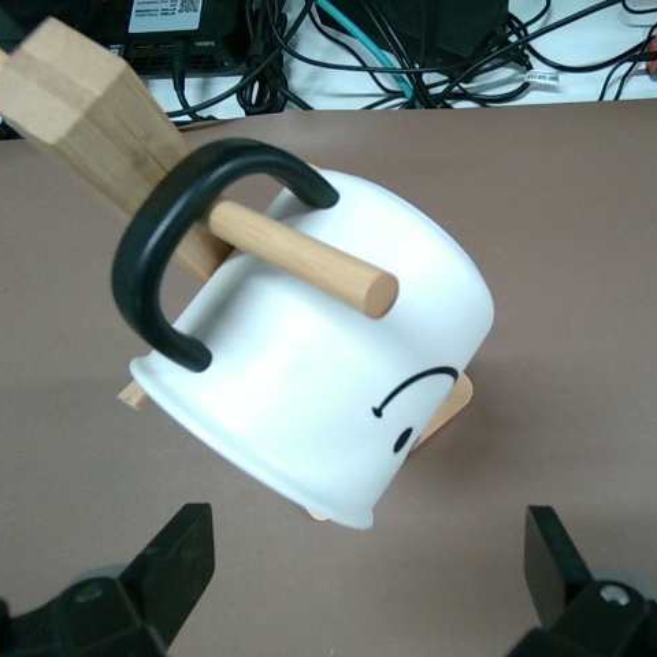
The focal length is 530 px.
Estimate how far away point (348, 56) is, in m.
0.54
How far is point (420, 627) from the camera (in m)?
0.39
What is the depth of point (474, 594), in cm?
38.8
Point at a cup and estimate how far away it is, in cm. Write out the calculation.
Pixel: (314, 393)
Opposite edges: (236, 465), (399, 197)
Size in the image = sqrt((399 - 236)**2 + (465 - 197)**2) = 314 px
True size ~ 9.1 cm
Distance from the camera = focal length * true size / size in the image = 530 * 9.1 / 314 = 15.4 cm
